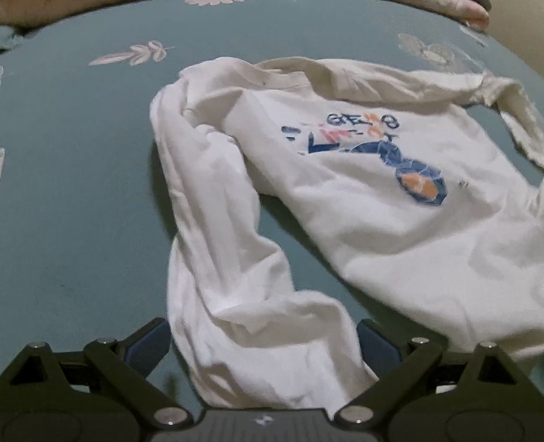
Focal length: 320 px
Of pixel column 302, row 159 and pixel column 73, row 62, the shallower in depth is pixel column 302, row 159.
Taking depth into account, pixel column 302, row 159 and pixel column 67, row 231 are 19.9 cm apart.
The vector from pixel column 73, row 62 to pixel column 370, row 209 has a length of 47.4 cm.
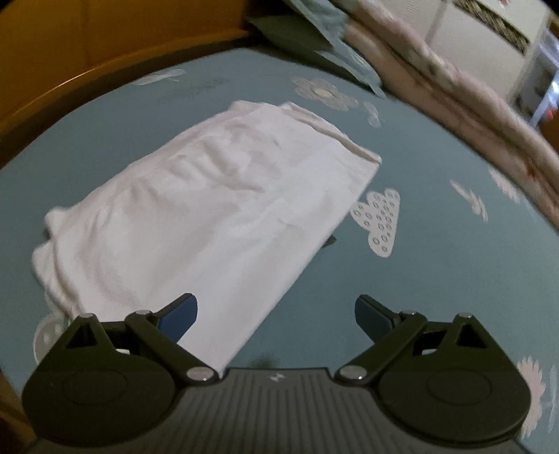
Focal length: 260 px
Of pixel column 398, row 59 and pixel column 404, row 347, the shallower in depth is pixel column 404, row 347.
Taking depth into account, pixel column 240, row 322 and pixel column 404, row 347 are 14.9 cm apart.
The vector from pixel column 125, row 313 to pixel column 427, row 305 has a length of 32.0 cm.
